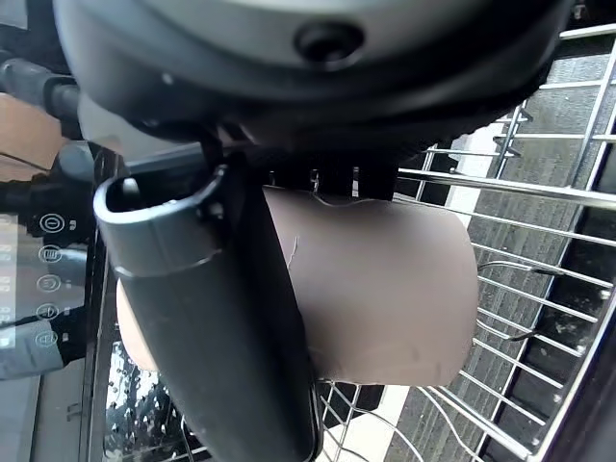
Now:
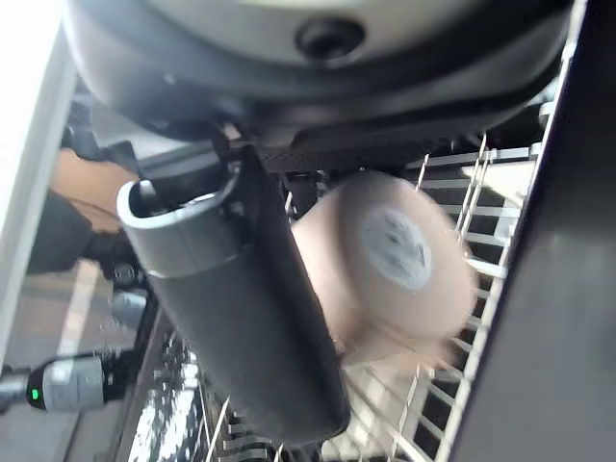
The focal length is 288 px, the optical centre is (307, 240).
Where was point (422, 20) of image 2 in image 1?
on the gripper
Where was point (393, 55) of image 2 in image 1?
on the gripper
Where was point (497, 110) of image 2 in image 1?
on the gripper
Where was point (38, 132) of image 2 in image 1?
out of view
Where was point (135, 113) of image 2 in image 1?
on the gripper
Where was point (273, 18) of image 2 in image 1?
on the gripper
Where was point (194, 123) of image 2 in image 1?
on the gripper
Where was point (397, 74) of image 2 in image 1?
on the gripper
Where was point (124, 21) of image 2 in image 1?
on the gripper
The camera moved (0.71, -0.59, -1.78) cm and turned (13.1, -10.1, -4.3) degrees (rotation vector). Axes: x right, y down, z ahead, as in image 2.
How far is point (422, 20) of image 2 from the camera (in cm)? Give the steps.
Match in image 1: it moves with the camera, so can't triangulate
Depth by eye ≈ 4.8 cm
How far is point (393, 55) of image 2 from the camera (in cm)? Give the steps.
Match in image 1: it moves with the camera, so can't triangulate
Depth by eye ≈ 5.2 cm
